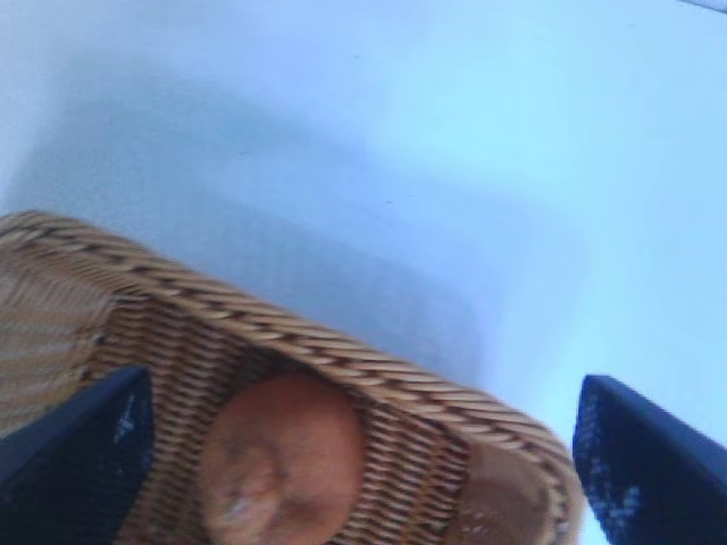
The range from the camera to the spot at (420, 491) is 29 cm.
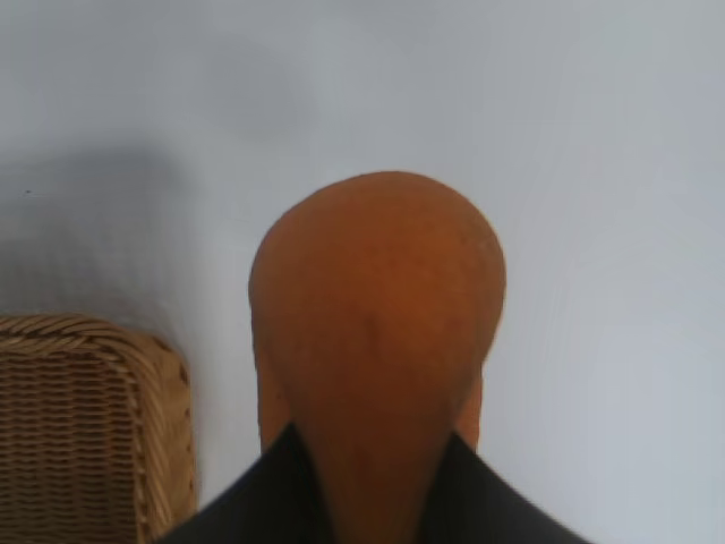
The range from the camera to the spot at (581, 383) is 31 cm.
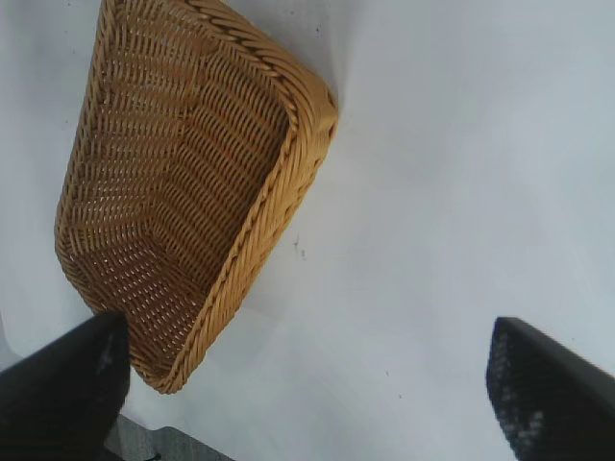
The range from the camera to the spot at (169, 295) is 41 cm.
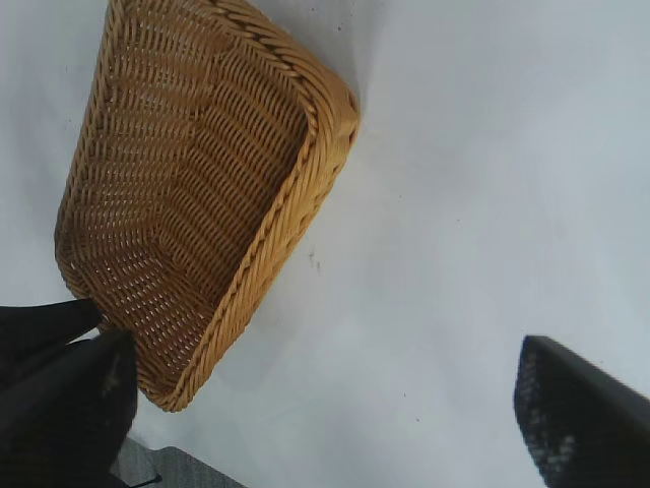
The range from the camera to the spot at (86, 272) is 39 cm.
